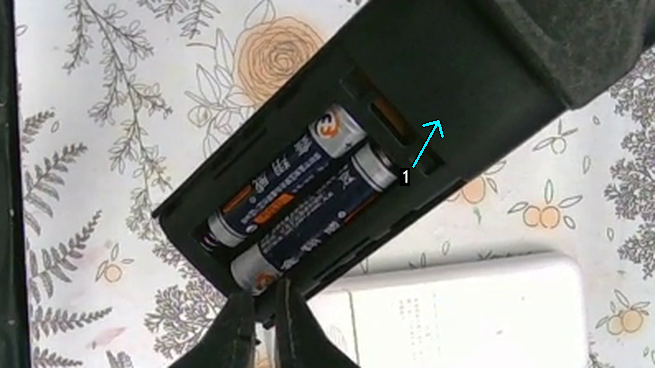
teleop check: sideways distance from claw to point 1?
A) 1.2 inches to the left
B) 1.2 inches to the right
B) 1.2 inches to the right
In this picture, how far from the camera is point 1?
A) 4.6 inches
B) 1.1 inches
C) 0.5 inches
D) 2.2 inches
A) 4.6 inches
